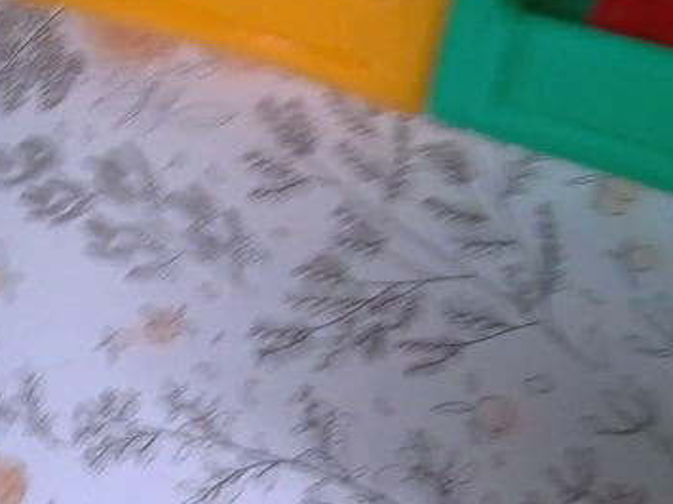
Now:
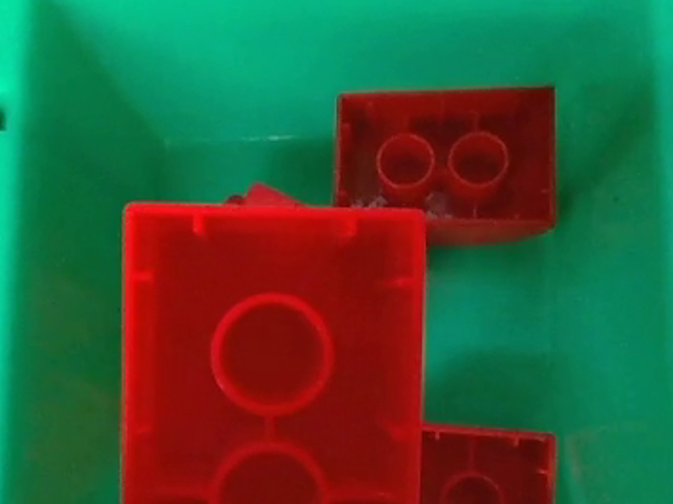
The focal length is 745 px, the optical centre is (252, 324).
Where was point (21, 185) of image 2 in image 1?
out of view
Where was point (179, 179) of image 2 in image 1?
out of view
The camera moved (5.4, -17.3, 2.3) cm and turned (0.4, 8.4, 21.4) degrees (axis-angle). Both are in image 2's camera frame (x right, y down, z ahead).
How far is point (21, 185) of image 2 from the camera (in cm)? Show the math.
In image 1: out of view, so can't triangulate
Depth by eye: about 13.0 cm
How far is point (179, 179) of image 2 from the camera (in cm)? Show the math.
In image 1: out of view, so can't triangulate
Depth by eye: about 19.9 cm
